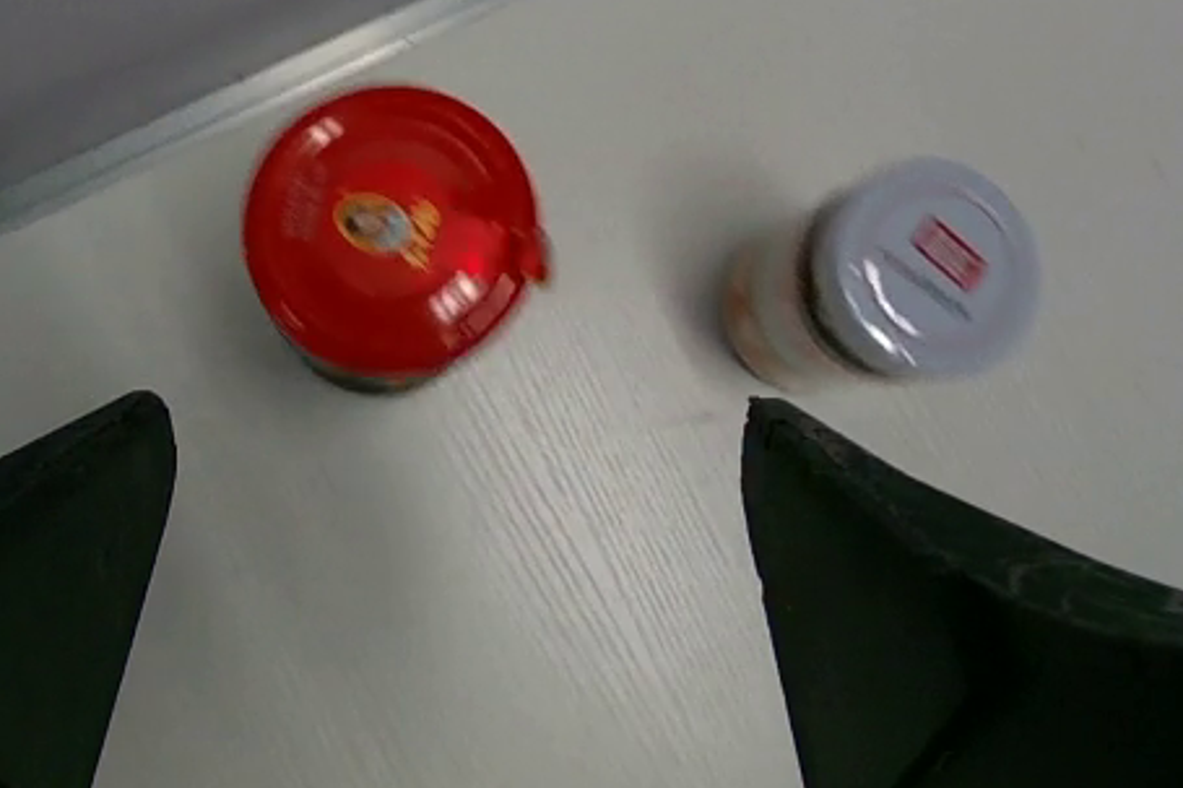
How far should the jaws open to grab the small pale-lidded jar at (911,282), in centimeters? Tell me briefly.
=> That'd be about 5.6cm.
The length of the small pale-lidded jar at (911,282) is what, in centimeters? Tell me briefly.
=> Maybe 9.9cm.
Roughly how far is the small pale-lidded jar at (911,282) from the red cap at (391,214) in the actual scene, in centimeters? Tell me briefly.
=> Roughly 14.9cm in a straight line.
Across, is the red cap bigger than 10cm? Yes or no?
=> no
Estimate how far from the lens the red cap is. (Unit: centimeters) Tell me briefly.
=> It's about 22.2cm away.
